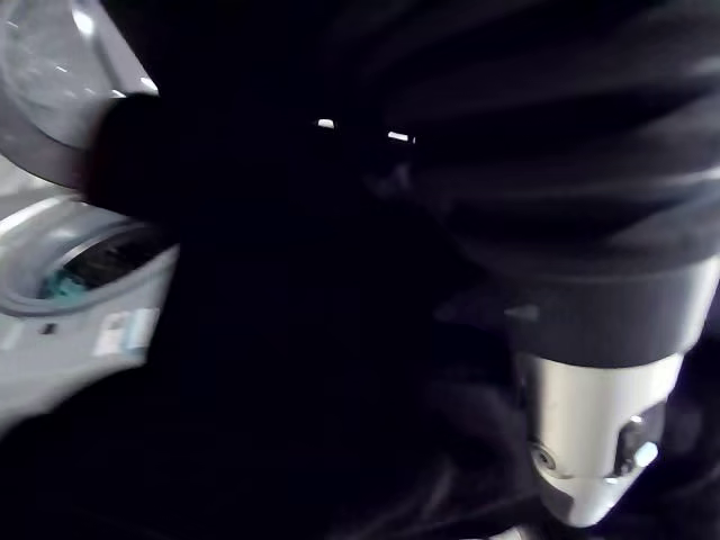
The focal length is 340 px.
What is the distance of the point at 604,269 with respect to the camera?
0.424 feet

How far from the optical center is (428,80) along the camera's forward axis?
11.9 centimetres

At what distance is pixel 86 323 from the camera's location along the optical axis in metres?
0.399

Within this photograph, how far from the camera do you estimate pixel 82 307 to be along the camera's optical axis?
417mm

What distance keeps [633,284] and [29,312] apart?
2.024ft

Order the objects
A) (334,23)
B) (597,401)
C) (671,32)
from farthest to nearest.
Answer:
(597,401)
(334,23)
(671,32)

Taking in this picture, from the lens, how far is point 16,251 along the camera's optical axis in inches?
22.13

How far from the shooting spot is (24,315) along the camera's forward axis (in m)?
0.431

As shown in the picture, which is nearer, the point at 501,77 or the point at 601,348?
the point at 501,77

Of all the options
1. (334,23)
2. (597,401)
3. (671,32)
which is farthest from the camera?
(597,401)

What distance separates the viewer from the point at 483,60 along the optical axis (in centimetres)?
11.4

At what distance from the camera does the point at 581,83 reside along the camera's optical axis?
0.352ft

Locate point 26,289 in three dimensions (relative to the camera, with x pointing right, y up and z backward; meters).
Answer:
(-0.515, -0.012, -0.510)

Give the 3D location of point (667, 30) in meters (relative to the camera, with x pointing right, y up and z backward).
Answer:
(0.085, 0.071, -0.094)

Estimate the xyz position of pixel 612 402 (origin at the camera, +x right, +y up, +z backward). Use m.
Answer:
(0.116, -0.057, -0.161)

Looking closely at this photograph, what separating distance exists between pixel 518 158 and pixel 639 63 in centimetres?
4.0

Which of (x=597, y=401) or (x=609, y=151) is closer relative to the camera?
(x=609, y=151)

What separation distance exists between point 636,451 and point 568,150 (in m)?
0.162

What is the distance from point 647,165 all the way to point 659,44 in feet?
0.114

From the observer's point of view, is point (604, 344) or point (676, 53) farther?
point (604, 344)

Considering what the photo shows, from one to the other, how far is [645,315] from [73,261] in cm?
76.9

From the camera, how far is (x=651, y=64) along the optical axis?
0.099m
